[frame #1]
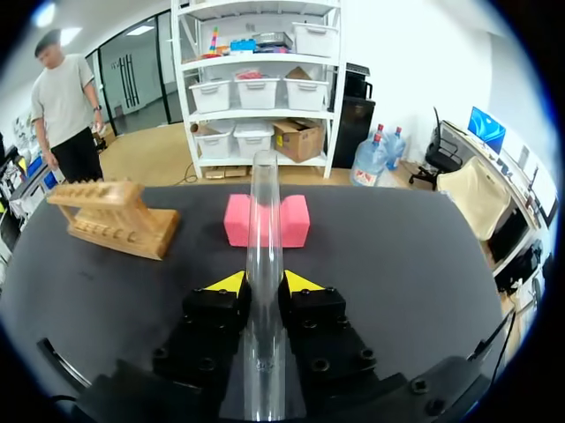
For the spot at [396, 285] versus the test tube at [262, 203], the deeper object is the spot at [396, 285].
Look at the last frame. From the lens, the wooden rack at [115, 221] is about 7.2 inches away.
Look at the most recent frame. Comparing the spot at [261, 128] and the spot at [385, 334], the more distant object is the spot at [261, 128].
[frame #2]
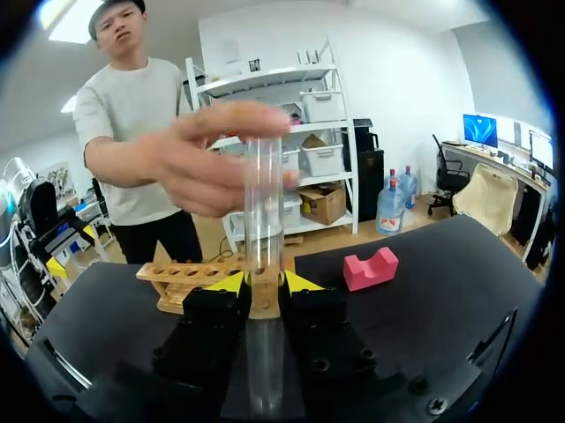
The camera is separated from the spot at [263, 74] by 44.6 inches.
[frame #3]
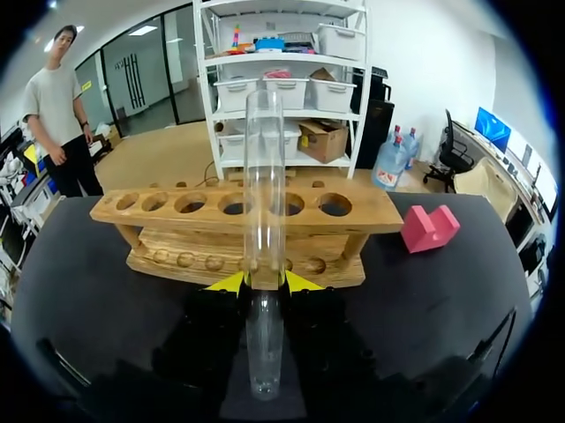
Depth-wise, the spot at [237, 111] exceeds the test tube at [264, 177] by 42.9 inches.
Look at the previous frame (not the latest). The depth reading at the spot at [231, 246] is 67.1 inches.
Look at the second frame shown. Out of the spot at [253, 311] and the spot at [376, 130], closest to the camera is the spot at [253, 311].
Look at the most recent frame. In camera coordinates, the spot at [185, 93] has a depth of 99.7 inches.
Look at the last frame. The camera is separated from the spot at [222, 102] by 44.1 inches.
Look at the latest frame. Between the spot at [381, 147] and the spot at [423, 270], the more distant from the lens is the spot at [381, 147].
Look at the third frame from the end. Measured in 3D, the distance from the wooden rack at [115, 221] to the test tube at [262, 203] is 8.2 inches.
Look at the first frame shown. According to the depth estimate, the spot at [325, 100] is 55.3 inches from the camera.
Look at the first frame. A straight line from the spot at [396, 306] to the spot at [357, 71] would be 69.5 inches long.
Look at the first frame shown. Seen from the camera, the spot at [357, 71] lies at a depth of 46.4 inches.
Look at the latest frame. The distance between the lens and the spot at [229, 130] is 53.6 inches.
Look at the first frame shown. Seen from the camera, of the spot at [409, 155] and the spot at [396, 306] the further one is the spot at [409, 155].
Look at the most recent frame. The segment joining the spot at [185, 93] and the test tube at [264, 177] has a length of 134.1 inches.
